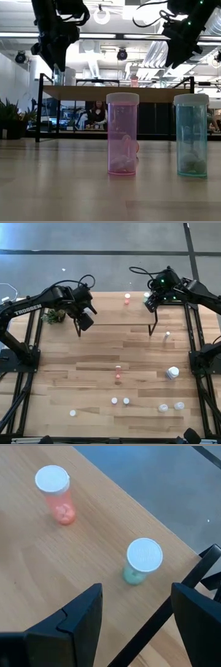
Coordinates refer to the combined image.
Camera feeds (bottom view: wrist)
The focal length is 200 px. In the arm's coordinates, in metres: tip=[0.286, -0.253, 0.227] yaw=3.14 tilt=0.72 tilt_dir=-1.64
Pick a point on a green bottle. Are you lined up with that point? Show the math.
Green bottle: at (142, 559)
Going straight down, the gripper lands at: (127, 608)
Offset right in the picture ≈ 0.006 m
Offset up in the picture ≈ 0.028 m
Picture right, in the arm's axes = (cos(yaw), sin(yaw)) = (cos(3.14), sin(3.14)) = (-1.000, 0.002)
Picture up, in the arm's axes = (-sin(yaw), cos(yaw)) = (-0.002, -1.000)
Move = offset right * picture right + offset up * picture up = 0.006 * (-1.000, 0.002) + 0.028 * (-0.002, -1.000) = (-0.006, -0.028) m
Goal = tip + move = (0.286, -0.253) + (-0.006, -0.028) = (0.280, -0.281) m
Distance to move = sqrt((-0.006)^2 + (-0.028)^2) = 0.029 m
Lined up (within 0.02 m)? 0.029 >= 0.02, so no
